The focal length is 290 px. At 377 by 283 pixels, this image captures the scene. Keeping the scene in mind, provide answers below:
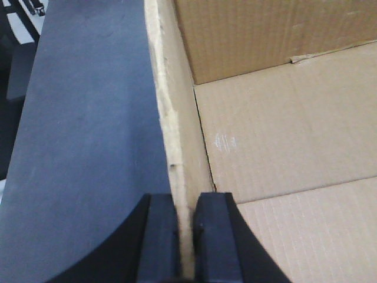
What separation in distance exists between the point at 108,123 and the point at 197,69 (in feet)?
0.91

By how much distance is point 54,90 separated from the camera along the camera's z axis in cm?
64.5

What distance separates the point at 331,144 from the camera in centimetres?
29.0

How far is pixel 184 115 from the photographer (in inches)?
5.40

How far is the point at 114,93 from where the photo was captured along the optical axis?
58.9 cm

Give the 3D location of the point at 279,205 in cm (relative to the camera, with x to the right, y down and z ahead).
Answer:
(9.1, 7.1, 27.2)

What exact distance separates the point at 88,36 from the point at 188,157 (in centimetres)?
71.0

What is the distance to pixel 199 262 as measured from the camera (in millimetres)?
77

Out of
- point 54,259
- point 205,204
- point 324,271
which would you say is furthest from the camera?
point 54,259

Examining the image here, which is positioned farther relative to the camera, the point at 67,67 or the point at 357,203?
the point at 67,67

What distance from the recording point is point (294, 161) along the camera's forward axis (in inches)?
11.09

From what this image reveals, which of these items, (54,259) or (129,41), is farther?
(129,41)

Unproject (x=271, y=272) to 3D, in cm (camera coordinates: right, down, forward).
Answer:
(2.1, 3.3, 6.7)

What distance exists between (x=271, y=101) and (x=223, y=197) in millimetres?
245

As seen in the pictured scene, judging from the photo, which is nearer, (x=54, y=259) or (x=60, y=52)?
(x=54, y=259)

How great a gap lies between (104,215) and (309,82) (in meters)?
0.33

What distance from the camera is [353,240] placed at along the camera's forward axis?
249 millimetres

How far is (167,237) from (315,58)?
0.31 metres

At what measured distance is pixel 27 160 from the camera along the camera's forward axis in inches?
21.40

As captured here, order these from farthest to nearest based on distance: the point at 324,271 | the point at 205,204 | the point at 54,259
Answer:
the point at 54,259, the point at 324,271, the point at 205,204

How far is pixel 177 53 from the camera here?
21.1 centimetres

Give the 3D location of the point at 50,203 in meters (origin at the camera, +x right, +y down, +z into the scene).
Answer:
(-0.211, 0.122, 0.472)

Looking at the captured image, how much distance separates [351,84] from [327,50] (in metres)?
0.04
